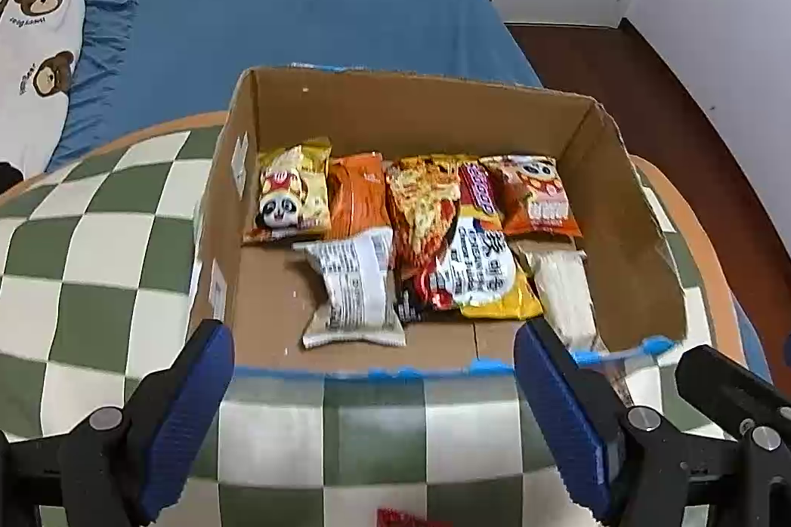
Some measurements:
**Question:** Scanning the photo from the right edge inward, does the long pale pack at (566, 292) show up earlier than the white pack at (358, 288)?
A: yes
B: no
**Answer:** A: yes

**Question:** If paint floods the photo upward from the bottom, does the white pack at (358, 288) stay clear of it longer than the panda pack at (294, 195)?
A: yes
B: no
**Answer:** B: no

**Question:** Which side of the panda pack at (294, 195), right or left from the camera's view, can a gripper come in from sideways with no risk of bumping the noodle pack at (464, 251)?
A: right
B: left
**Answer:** B: left

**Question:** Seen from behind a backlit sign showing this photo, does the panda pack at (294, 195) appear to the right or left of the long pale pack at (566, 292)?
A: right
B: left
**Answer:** A: right

